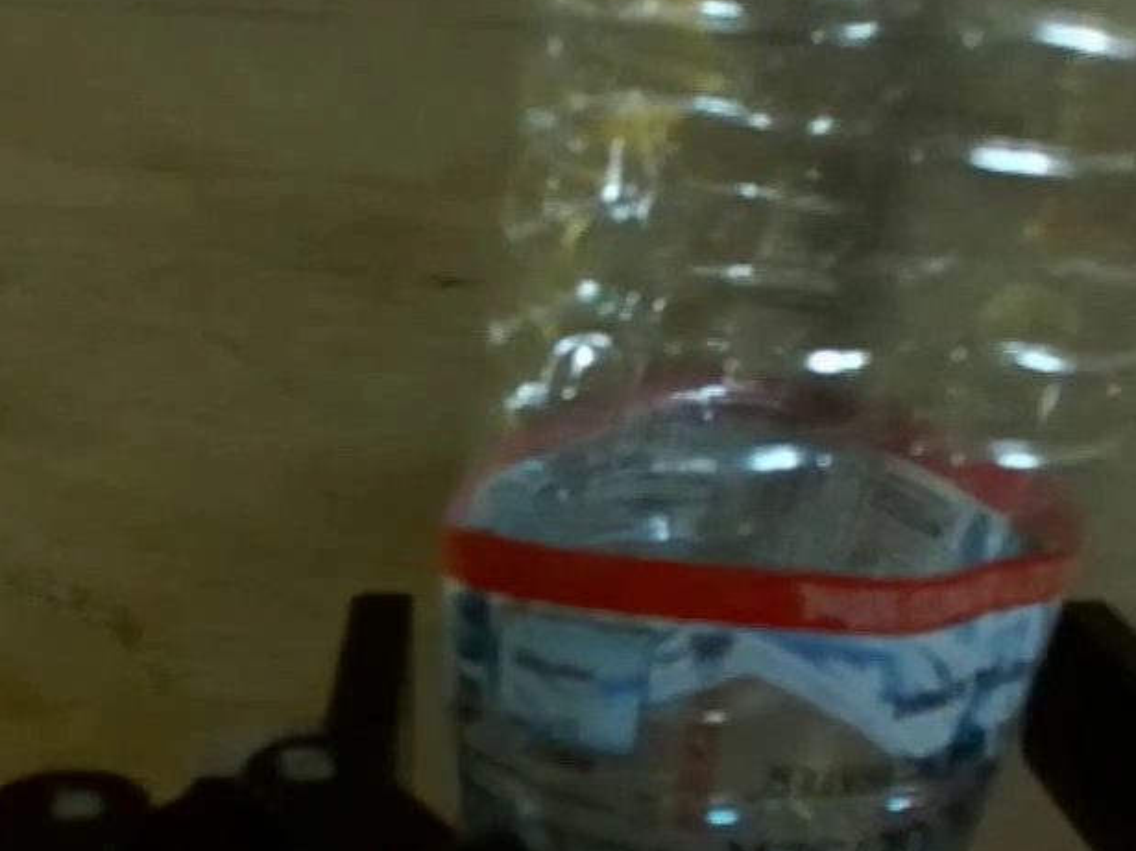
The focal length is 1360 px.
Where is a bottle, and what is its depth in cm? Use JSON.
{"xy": [904, 54], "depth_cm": 15.4}
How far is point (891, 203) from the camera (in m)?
0.16
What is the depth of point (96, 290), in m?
0.17
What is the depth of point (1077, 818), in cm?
15.1
